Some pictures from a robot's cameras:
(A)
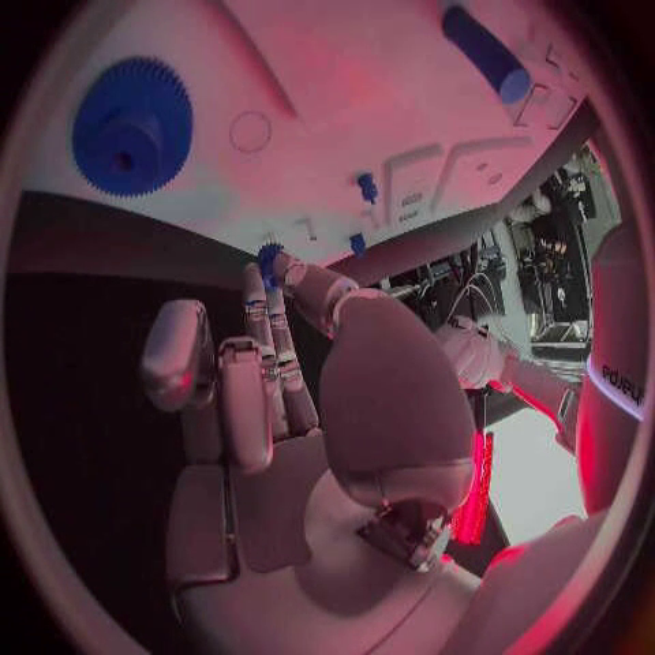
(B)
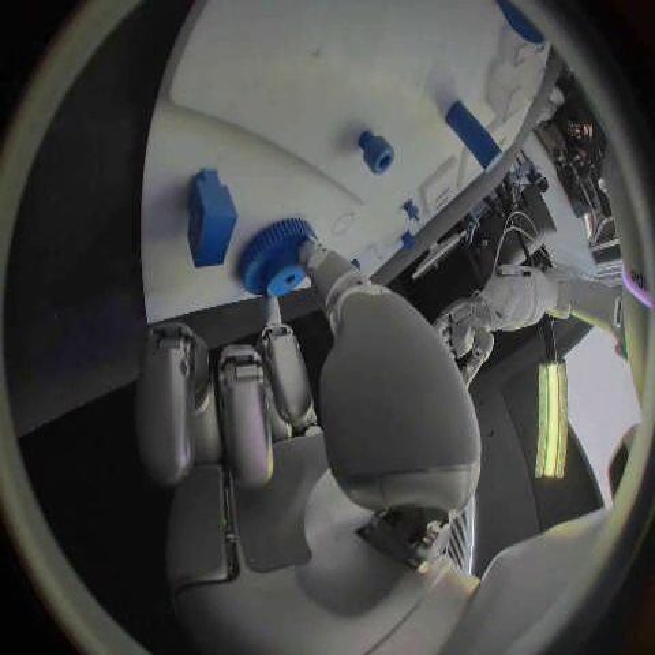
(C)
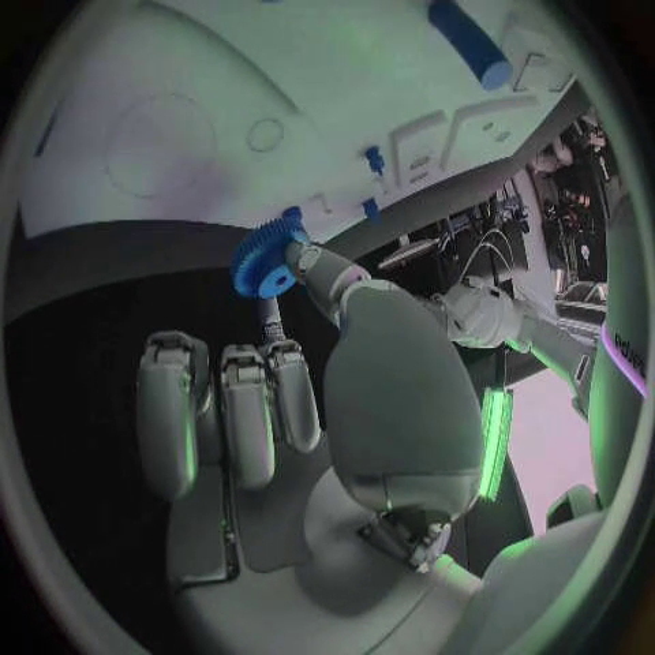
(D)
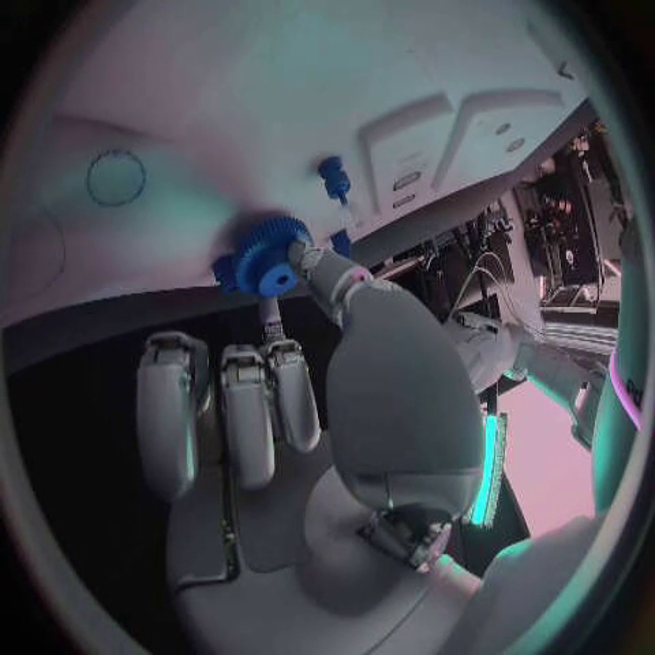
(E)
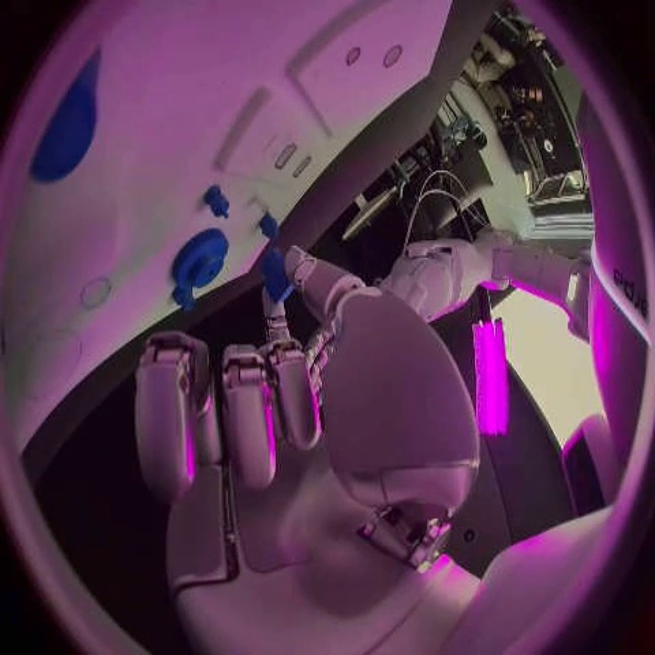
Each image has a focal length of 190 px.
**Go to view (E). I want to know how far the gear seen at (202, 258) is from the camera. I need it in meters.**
0.143m.

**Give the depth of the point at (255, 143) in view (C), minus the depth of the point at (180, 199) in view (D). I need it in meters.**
0.031m.

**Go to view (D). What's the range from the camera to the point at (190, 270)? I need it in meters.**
0.118m.

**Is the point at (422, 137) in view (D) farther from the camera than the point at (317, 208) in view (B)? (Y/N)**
N.

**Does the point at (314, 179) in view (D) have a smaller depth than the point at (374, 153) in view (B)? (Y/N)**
N.

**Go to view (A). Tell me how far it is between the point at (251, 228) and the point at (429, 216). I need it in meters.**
0.245m.

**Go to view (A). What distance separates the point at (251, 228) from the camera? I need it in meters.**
0.161m.

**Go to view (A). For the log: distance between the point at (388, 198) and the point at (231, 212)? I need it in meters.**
0.158m.

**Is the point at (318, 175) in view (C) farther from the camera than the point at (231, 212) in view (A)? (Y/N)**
Y.

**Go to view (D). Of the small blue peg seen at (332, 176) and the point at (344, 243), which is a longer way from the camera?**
The point at (344, 243).

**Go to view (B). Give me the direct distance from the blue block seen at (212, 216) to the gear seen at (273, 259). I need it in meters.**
0.063m.

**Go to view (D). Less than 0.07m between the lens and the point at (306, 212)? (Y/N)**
N.

